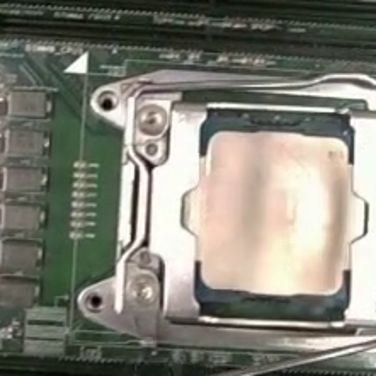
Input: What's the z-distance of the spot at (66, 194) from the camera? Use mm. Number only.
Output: 187
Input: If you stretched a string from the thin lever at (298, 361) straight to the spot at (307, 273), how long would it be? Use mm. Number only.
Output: 26
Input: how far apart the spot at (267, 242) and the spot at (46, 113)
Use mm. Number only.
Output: 70
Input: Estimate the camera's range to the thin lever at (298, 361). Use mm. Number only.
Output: 193
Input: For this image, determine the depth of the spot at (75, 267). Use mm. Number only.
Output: 187
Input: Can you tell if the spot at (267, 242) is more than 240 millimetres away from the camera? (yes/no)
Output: No.
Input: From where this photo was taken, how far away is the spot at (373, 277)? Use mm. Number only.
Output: 190
